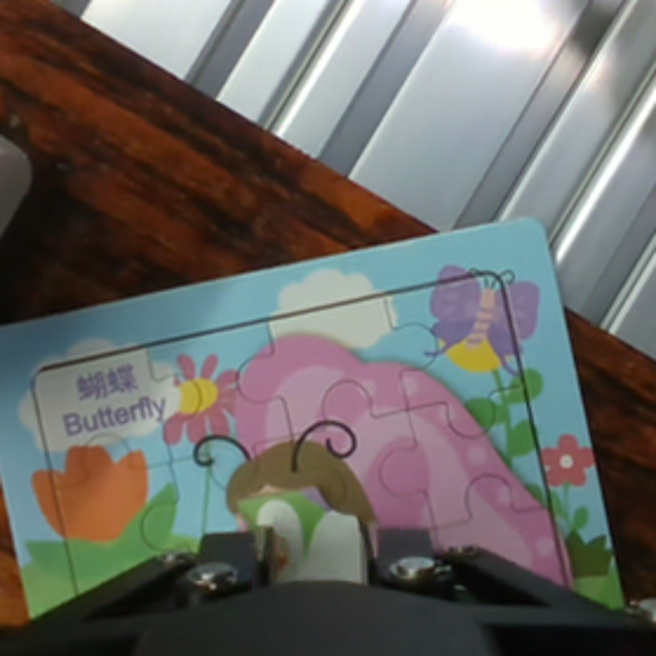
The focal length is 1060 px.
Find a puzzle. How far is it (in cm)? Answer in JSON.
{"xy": [375, 422], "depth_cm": 27.0}
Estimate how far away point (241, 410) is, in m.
0.268
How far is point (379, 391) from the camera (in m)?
0.270
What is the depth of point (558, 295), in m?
0.274
